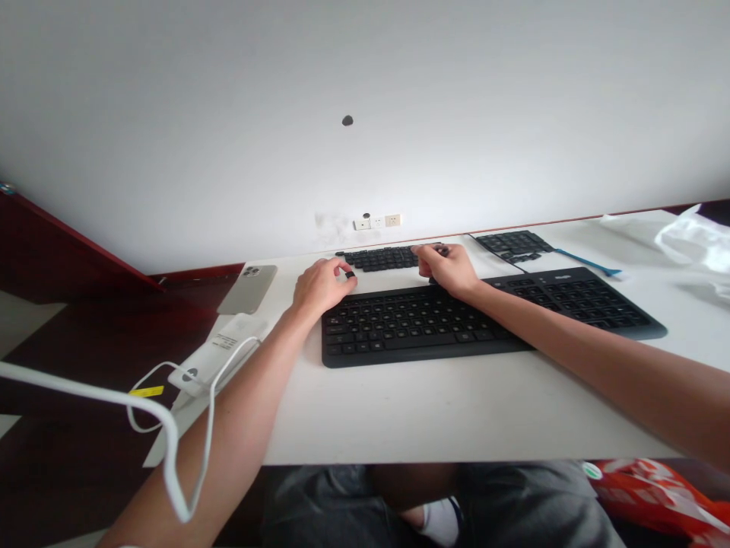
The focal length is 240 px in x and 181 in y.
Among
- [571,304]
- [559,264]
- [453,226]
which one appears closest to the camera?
[571,304]

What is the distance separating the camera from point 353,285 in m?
0.40

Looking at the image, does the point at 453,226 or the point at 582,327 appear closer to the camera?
the point at 582,327

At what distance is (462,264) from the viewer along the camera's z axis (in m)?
0.33

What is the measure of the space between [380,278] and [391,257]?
0.263 feet

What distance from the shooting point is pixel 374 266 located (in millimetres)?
474

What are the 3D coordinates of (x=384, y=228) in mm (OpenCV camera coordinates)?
(110, -346, 1380)

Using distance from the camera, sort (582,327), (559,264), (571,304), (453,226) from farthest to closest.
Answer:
(453,226) > (559,264) > (571,304) > (582,327)

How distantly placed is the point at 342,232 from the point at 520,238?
3.424 feet

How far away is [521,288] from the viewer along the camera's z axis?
0.38 meters

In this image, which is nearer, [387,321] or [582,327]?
[582,327]

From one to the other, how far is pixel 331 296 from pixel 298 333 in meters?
0.08

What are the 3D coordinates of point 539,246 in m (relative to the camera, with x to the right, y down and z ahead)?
(0.323, -0.067, 0.468)

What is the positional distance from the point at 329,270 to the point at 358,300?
8.4 cm

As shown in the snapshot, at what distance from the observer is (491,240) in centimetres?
49.7

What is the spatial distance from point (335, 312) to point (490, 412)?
0.802 ft

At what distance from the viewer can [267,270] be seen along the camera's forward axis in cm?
50.9

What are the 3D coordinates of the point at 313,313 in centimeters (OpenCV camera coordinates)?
(-7.3, 7.3, 32.6)

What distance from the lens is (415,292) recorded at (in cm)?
40.1

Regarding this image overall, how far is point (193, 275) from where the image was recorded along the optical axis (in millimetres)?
1764

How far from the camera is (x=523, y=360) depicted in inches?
12.18

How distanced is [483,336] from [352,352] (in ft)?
0.58

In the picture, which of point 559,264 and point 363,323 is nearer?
point 363,323
